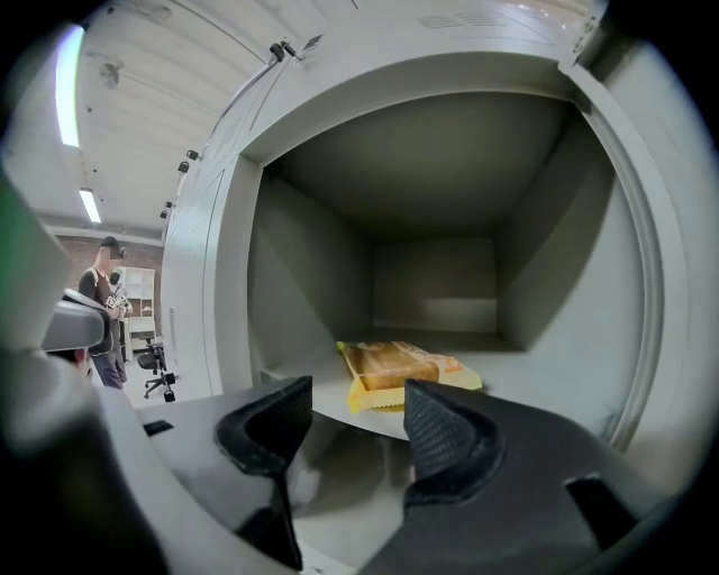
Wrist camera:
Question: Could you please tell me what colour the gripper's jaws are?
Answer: The gripper's jaws are black.

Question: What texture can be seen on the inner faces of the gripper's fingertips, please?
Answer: A fine, bumpy grid-like texture.

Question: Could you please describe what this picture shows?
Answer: A black two-jawed gripper is in front of an open, pale grey compartment with a wrapped item in yellow packaging inside, while people stand in a room in the background on the left.

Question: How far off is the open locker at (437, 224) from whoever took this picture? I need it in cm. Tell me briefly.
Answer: In camera coordinates, the open locker at (437, 224) has a depth of 32 cm.

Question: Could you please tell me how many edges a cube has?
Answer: Twelve edges.

